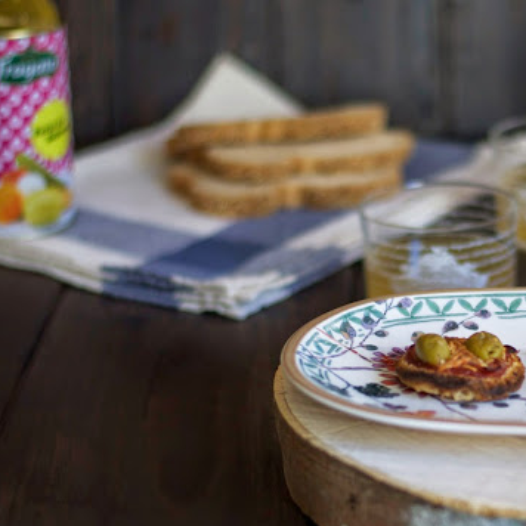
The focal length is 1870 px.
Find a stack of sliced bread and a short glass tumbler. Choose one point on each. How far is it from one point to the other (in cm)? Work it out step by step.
Stack of sliced bread: pixel (288, 160), depth ≈ 105.7 cm
Short glass tumbler: pixel (439, 238), depth ≈ 91.9 cm
Offset in the image plane ≈ 10.0 cm
Depth offset = 105.7 − 91.9 = 13.8 cm
Distance = √(offset in the image plane² + depth offset²) = √(10.0² + 13.8²) = 17.0 cm
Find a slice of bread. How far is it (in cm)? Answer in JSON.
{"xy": [279, 189], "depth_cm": 104.7}
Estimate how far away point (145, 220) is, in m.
1.03
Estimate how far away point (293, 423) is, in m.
0.73
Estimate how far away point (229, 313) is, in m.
0.93
